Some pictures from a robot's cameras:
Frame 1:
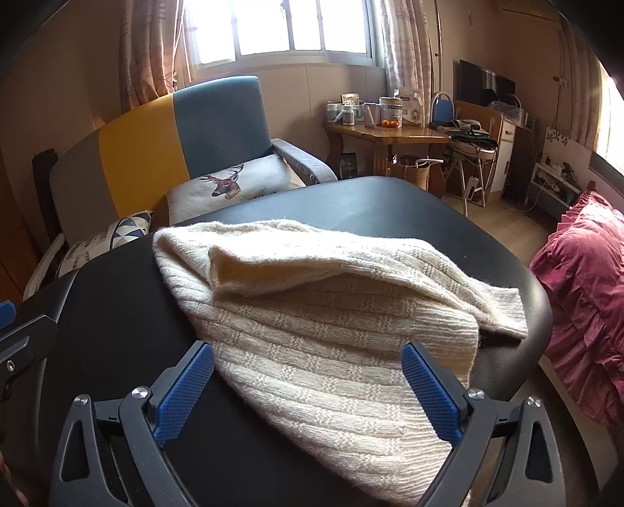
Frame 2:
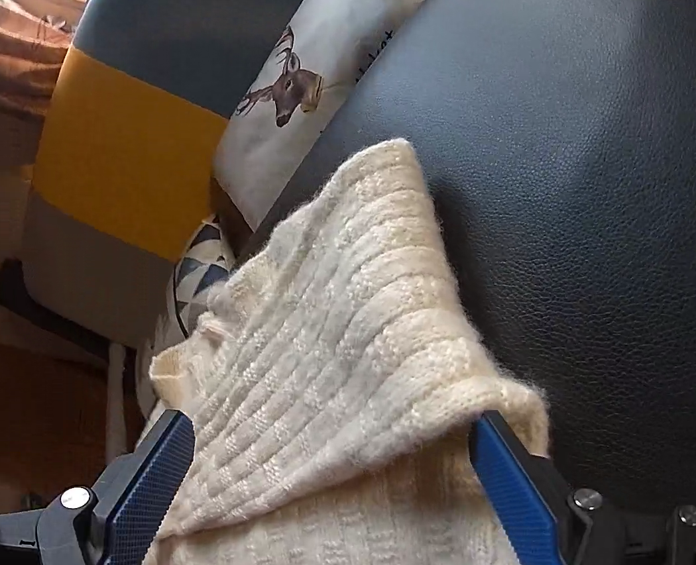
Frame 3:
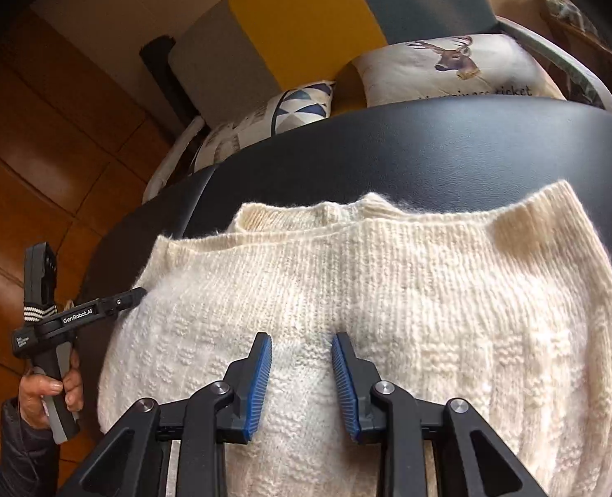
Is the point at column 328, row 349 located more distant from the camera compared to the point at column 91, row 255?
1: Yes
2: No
2: No
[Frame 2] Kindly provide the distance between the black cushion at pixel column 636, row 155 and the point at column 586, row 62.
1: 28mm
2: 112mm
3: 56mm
3: 56mm
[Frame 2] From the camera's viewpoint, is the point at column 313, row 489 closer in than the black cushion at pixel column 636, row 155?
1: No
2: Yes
1: No
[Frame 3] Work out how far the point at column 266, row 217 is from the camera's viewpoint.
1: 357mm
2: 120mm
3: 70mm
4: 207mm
4: 207mm
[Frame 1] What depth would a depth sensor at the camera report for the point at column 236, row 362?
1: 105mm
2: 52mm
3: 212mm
3: 212mm
